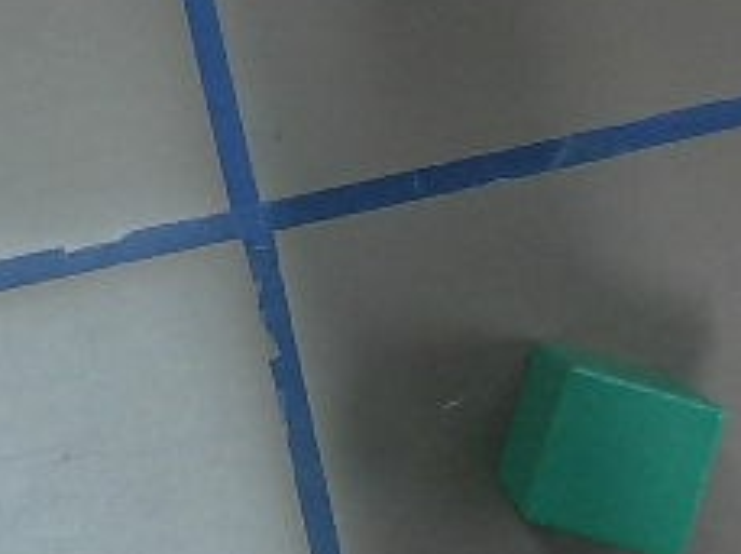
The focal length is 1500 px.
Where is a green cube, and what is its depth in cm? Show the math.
Location: (609, 448)
Endpoints: (511, 423), (707, 481)
Size in pixels = √((707 - 511)² + (481 - 423)²) = 204 px
Physical size ≈ 6.1 cm
Depth = focal length · physical size / size in pixels = 1500 · 6.1 / 204 = 44.9 cm
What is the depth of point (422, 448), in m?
0.499
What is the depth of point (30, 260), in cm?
49.8
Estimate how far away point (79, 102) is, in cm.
49.3
